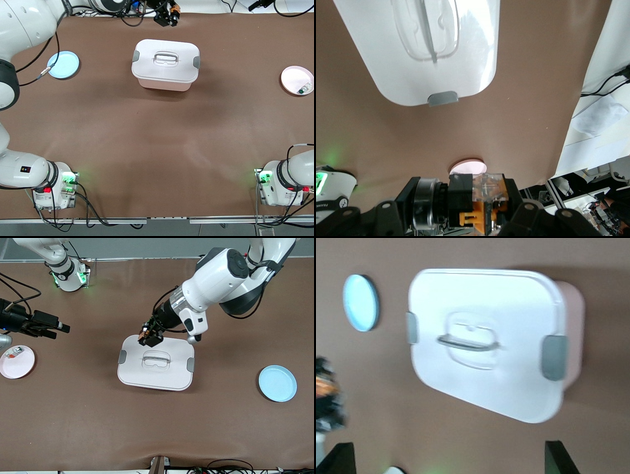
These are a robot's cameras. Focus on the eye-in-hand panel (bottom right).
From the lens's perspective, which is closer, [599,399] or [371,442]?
[599,399]

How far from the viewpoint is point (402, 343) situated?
954mm

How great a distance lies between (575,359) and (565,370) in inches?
3.85

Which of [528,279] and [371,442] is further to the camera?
[371,442]

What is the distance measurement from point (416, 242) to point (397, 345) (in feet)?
1.041

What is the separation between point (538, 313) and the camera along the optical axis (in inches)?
17.95

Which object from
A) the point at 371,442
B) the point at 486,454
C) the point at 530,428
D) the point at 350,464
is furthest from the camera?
the point at 371,442

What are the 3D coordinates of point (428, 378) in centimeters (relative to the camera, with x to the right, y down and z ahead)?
(-9.0, 4.4, 65.4)

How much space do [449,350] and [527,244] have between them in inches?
10.03

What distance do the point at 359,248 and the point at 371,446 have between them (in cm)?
72.2

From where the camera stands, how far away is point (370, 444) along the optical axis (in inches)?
48.66

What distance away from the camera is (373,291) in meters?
0.977

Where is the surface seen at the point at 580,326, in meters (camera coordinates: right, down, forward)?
(0.185, -0.052, 0.552)

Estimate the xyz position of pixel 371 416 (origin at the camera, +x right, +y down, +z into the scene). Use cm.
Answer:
(-36.8, 21.9, 118.4)

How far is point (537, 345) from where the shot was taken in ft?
1.540

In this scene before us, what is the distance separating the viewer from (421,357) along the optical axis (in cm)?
65.0

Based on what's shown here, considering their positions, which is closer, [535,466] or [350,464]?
[350,464]

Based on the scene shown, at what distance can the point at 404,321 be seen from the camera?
92.5cm

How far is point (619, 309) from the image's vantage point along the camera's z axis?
1.744 feet

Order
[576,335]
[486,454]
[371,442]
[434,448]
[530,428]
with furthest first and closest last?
[371,442] > [434,448] > [486,454] > [530,428] > [576,335]

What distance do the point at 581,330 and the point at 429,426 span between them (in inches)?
22.31

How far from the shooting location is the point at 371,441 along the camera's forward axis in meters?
1.221

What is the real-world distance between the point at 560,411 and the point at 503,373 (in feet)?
0.645
